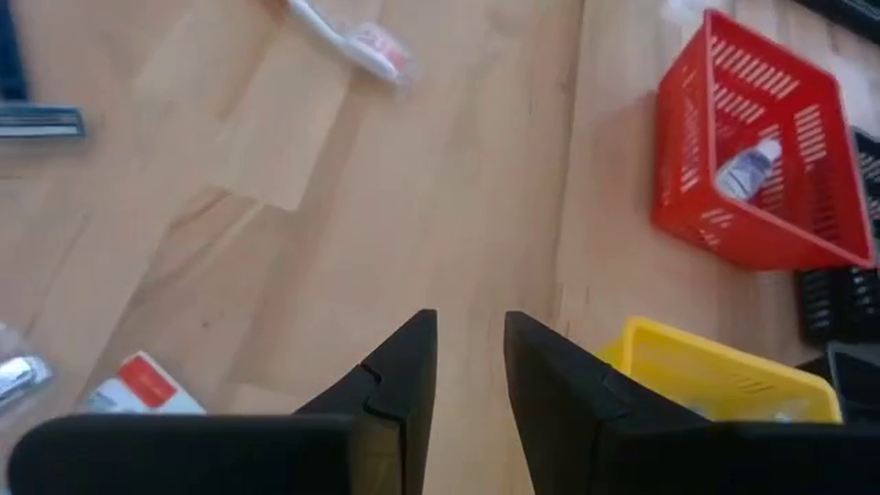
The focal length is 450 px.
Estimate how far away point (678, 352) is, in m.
0.190
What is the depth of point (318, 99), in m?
0.236
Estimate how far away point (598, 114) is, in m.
0.301
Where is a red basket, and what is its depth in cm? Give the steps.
Location: (744, 95)
Edges: (761, 269), (771, 42)
Apparent size = sqrt((771 - 761)**2 + (269 - 42)**2) = 227 px
Real size ~ 15.3 cm
Distance from the camera = focal length * real size / apparent size = 450 * 15.3 / 227 = 30.3 cm
